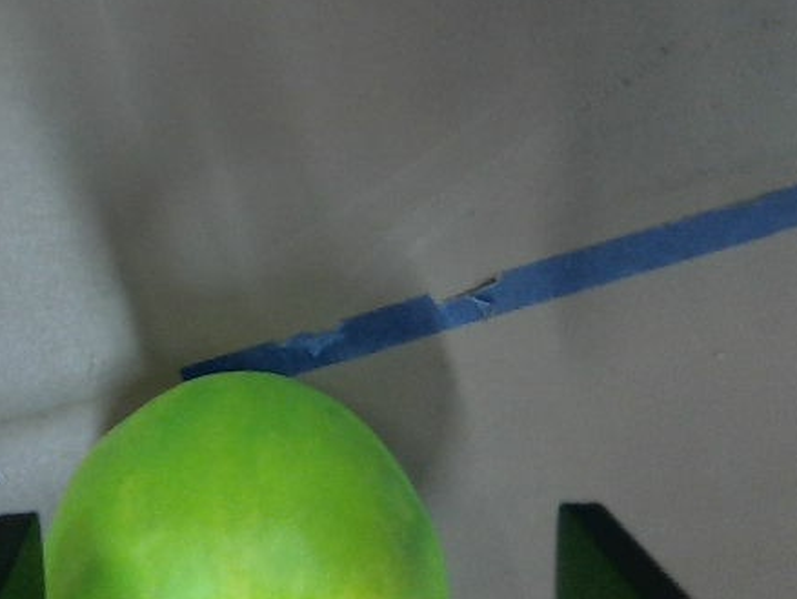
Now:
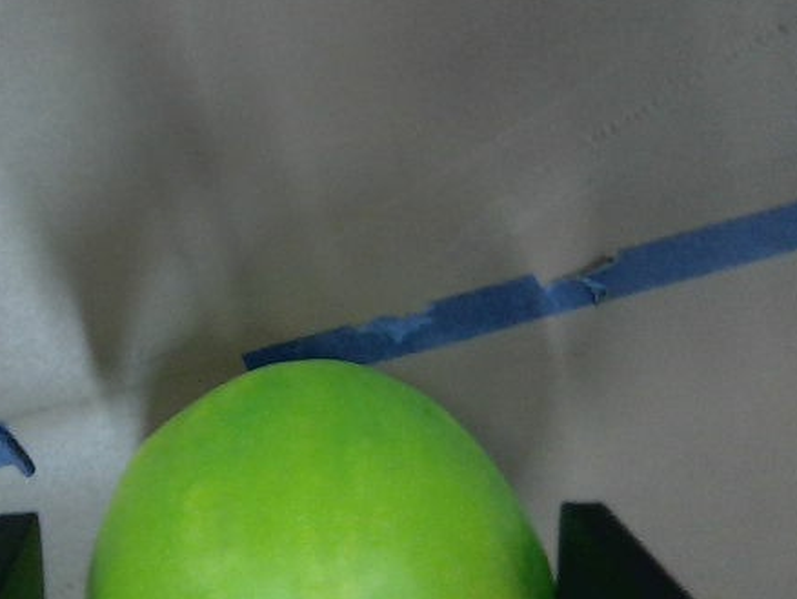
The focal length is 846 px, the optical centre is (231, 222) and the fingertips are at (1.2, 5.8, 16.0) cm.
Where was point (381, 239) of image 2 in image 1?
[297, 266]
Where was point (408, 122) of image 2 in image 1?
[316, 166]
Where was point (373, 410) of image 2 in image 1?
[284, 412]
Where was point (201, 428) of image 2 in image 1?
[137, 433]
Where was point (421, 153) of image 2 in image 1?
[328, 192]
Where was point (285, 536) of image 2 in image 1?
[201, 514]
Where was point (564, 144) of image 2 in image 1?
[449, 182]
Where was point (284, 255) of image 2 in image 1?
[214, 282]
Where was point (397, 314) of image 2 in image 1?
[313, 331]
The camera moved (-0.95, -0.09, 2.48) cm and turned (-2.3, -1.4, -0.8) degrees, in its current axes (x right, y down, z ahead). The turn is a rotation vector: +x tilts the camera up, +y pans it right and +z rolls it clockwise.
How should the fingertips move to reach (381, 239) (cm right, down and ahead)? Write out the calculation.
In image 1: (297, 266)
Lens distortion: small
Without the rotation = (297, 266) rotated by (2.3, 1.4, 0.8) degrees = (317, 233)
Shift in x = 317 - 381 = -64 px
Pixels from centre = 317 - 231 = 86 px
Depth = (focal length × move right - pixels from centre × move ahead) / shift = (846 × (-0.95) - 86 × 2.48) / (-64) = (-803.7 - 213.28) / (-64) = -1016.98 / (-64) = 15.9 cm
Right of the camera = (x - centre x) × depth / focal length = (381 - 231) × 15.9 / 846 = 2.8 cm
Down from the camera = (y - centre y) × depth / focal length = (239 - 222) × 15.9 / 846 = 0.3 cm
Offset = (right, down, depth) - fingertips = (2.8, 0.3, 15.9) - (1.2, 5.8, 16.0) = (1.6, -5.5, -0.1) cm
Between the fingers? no
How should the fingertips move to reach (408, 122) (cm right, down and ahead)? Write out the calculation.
In image 1: (316, 166)
Lens distortion: small
Without the rotation = (316, 166) rotated by (2.3, 1.4, 0.8) degrees = (338, 133)
Shift in x = 338 - 408 = -70 px
Pixels from centre = 338 - 231 = 107 px
Depth = (focal length × move right - pixels from centre × move ahead) / shift = (846 × (-0.95) - 107 × 2.48) / (-70) = (-803.7 - 265.36) / (-70) = -1069.06 / (-70) = 15.3 cm
Right of the camera = (x - centre x) × depth / focal length = (408 - 231) × 15.3 / 846 = 3.2 cm
Down from the camera = (y - centre y) × depth / focal length = (122 - 222) × 15.3 / 846 = -1.8 cm
Offset = (right, down, depth) - fingertips = (3.2, -1.8, 15.3) - (1.2, 5.8, 16.0) = (2.0, -7.6, -0.7) cm
Between the fingers? no
